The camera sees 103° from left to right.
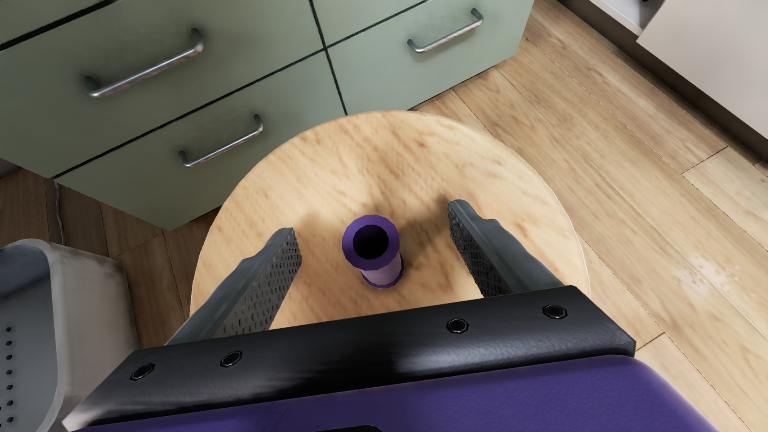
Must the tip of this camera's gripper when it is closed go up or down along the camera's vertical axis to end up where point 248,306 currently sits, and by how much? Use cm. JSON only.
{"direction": "down", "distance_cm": 2.5}

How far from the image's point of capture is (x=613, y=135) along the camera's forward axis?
2.437 ft

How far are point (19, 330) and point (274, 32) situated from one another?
2.786 ft

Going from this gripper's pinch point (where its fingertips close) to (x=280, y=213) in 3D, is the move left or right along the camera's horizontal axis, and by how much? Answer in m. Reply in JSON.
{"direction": "left", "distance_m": 0.077}

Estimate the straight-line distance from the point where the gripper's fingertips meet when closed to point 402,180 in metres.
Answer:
0.078

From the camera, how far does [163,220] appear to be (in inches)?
24.97

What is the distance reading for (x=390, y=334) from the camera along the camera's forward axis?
6.7 centimetres

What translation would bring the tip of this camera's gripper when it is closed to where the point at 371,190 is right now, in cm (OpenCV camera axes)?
(-0.3, -3.1, 6.4)

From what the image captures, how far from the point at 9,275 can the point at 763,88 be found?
157.7cm

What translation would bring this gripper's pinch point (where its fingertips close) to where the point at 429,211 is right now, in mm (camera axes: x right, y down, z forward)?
(42, -13, 52)

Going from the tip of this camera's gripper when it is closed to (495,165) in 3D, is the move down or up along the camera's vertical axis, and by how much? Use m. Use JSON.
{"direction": "up", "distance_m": 0.050}

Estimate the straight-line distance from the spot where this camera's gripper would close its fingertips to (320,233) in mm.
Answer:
70

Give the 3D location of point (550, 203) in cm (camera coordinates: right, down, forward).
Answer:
(12.4, -0.9, 22.7)

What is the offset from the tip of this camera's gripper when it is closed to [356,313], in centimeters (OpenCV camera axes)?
(-1.3, 5.9, 2.9)

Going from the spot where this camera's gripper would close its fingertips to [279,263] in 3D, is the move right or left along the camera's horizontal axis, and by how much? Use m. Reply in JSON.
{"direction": "left", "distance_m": 0.046}

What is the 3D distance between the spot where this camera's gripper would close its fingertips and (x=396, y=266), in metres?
0.026

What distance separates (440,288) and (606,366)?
167mm

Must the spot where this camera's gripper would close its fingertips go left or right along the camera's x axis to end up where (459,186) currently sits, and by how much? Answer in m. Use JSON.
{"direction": "right", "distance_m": 0.066}

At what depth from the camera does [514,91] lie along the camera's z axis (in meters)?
0.821

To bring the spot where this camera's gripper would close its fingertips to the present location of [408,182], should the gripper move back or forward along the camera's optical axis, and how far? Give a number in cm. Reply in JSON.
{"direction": "forward", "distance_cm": 6.3}
